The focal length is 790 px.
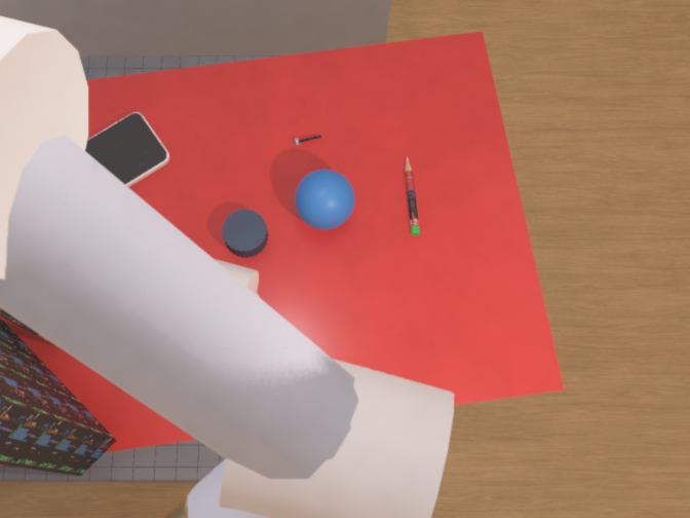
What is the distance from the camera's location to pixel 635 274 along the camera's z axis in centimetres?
176.4

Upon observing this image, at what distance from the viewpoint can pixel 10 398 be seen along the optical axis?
55.6 centimetres

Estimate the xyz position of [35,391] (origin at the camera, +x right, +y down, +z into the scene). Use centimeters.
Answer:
(-26.3, 11.2, 66.3)

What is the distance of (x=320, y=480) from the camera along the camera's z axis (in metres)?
0.340

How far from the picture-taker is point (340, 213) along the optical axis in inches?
33.54

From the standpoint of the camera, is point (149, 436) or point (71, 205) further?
point (149, 436)

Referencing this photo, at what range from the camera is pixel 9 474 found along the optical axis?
0.810m

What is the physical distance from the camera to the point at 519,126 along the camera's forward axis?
1868 millimetres

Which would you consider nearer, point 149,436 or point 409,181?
point 149,436

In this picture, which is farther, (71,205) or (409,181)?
(409,181)

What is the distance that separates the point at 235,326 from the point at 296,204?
564mm

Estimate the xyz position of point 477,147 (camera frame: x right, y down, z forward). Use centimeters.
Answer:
(15.6, -13.1, 93.5)

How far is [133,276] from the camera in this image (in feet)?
0.915

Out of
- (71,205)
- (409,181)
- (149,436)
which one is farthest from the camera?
(409,181)

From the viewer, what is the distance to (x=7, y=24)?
24.2 centimetres

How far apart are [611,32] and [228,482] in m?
1.867

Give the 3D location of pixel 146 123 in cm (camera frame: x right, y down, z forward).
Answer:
(-23.5, -16.0, 92.6)

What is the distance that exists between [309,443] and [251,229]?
22.00 inches

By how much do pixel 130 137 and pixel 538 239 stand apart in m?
1.105

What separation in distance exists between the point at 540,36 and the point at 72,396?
1521 millimetres

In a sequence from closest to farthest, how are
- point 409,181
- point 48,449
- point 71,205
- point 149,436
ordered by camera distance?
point 71,205 → point 48,449 → point 149,436 → point 409,181

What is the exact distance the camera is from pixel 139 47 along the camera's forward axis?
1.488 metres

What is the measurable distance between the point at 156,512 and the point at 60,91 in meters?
1.466
